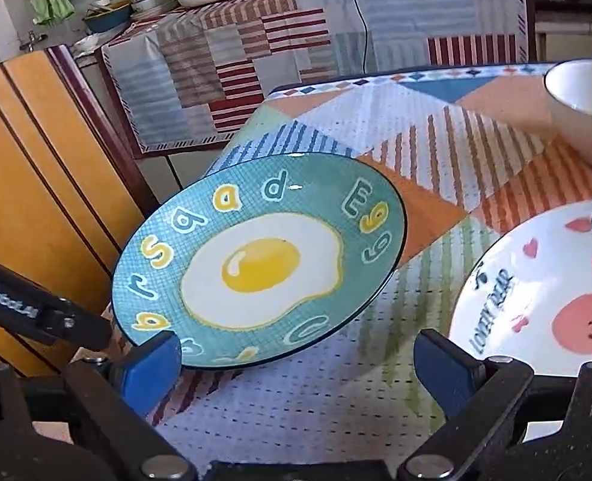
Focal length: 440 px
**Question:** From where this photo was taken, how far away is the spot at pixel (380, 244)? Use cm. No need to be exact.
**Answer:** 28 cm.

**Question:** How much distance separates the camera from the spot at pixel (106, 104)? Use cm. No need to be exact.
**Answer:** 149 cm.

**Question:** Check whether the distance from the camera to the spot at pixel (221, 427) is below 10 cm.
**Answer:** No.

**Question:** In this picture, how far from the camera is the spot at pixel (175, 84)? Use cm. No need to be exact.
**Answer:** 139 cm.

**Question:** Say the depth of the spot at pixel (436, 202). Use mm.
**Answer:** 322 mm.

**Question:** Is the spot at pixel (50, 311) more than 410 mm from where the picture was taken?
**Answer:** No.

